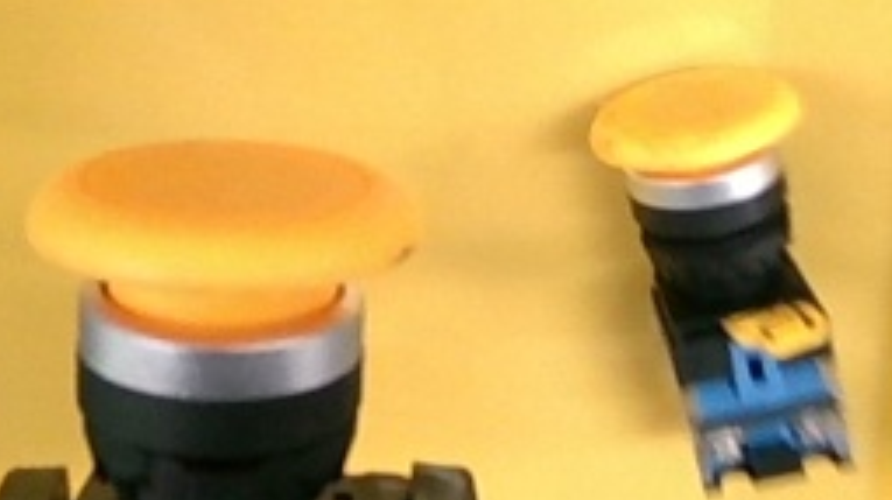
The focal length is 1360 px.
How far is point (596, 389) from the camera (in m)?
0.295
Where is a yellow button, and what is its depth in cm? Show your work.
Pixel: (687, 124)
Edge pixels: (593, 143), (799, 102)
Size in the image = sqrt((799 - 593)**2 + (143 - 102)**2) = 210 px
Physical size ~ 3.8 cm
Distance from the camera = focal length * physical size / size in the image = 1360 * 3.8 / 210 = 24.6 cm
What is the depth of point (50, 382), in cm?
30.4
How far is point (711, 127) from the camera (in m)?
0.241
